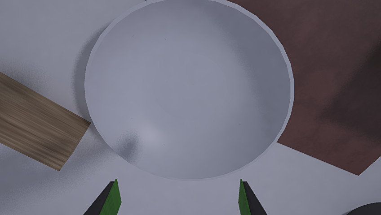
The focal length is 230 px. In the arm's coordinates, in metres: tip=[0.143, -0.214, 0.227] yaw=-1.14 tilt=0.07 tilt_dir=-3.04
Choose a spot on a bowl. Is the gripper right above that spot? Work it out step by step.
Bowl: pixel (189, 88)
Spot straight below the gripper: (190, 87)
Gap right in the picture ≈ 0.000 m
Gap up in the picture ≈ -0.001 m
Picture right, in the arm's axes = (cos(yaw), sin(yaw)) = (cos(-1.14), sin(-1.14)) = (0.418, -0.909)
Picture up, in the arm's axes = (-sin(yaw), cos(yaw)) = (0.909, 0.418)
Move = gap right · picture right + gap up · picture up = 0.000 · (0.418, -0.909) + (-0.001) · (0.909, 0.418) = (-0.001, 0.000) m
New position = tip + move = (0.143, -0.214) + (-0.001, 0.000) = (0.142, -0.214) m
Distance to move = √((-0.001)² + 0.000²) = 0.001 m
Lined up (within 0.02 m)? 0.001 < 0.02, so yes
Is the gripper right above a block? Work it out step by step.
Block: pixel (37, 124)
Spot straight below the gripper: (190, 87)
Gap right in the picture ≈ -0.155 m
Gap up in the picture ≈ -0.029 m
Picture right, in the arm's axes = (cos(yaw), sin(yaw)) = (cos(-1.14), sin(-1.14)) = (0.418, -0.909)
Picture up, in the arm's axes = (-sin(yaw), cos(yaw)) = (0.909, 0.418)
Move = gap right · picture right + gap up · picture up = -0.155 · (0.418, -0.909) + (-0.029) · (0.909, 0.418) = (-0.091, 0.129) m
New position = tip + move = (0.143, -0.214) + (-0.091, 0.129) = (0.052, -0.085) m
Distance to move = √((-0.091)² + 0.129²) = 0.158 m
Lined up (within 0.02 m)? 0.158 ≥ 0.02, so no
